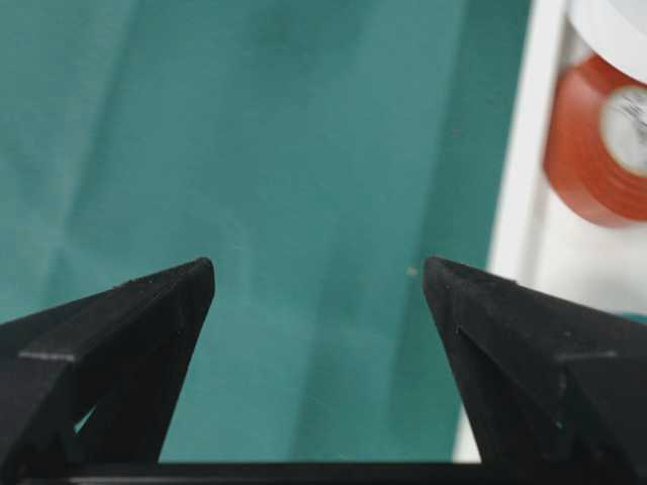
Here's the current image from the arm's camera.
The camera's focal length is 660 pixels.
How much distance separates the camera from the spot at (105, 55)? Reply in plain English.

From the lens, the spot at (105, 55) is about 236 mm away.

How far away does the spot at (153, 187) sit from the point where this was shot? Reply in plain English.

Along the camera's viewing axis, the spot at (153, 187) is 236 mm out.

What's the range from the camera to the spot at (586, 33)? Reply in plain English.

The scene depth at the spot at (586, 33) is 256 mm.

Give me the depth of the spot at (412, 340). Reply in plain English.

The picture puts the spot at (412, 340) at a depth of 255 mm.

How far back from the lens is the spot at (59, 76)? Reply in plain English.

Along the camera's viewing axis, the spot at (59, 76) is 231 mm out.

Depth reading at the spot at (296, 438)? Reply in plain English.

Measured from the camera, the spot at (296, 438) is 240 mm away.

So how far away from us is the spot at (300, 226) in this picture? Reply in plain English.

The spot at (300, 226) appears at a camera distance of 248 mm.

